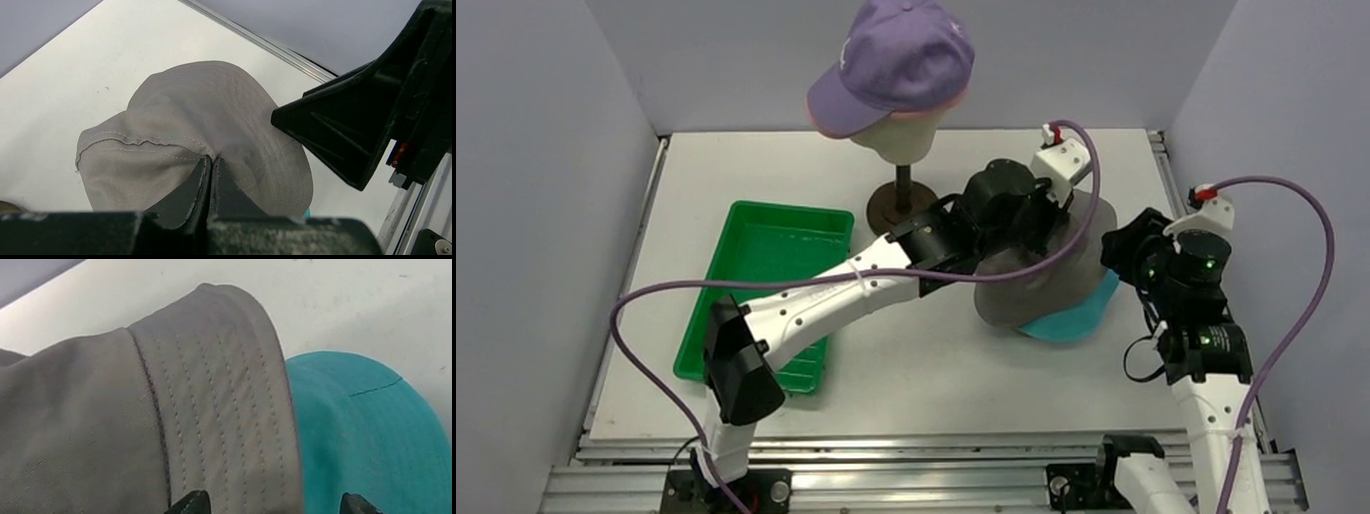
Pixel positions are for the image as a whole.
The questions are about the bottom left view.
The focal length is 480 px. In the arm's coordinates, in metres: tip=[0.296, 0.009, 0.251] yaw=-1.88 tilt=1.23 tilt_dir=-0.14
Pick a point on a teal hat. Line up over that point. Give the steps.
Teal hat: pixel (380, 454)
Going straight down, the gripper lands at: (287, 503)
Offset right in the image ≈ 0.012 m
Offset up in the image ≈ 0.039 m
Image right, in the arm's axes = (cos(yaw), sin(yaw)) = (cos(-1.88), sin(-1.88)) = (-0.304, -0.953)
Image up, in the arm's axes = (-sin(yaw), cos(yaw)) = (0.953, -0.304)
Move = offset right × image right + offset up × image up = 0.012 × (-0.304, -0.953) + 0.039 × (0.953, -0.304) = (0.034, -0.023) m
New position = tip + move = (0.296, 0.009) + (0.034, -0.023) = (0.330, -0.014) m
Distance to move = √(0.034² + (-0.023)²) = 0.041 m
Lined up to begin with (within 0.02 m)? 0.041 ≥ 0.02, so no
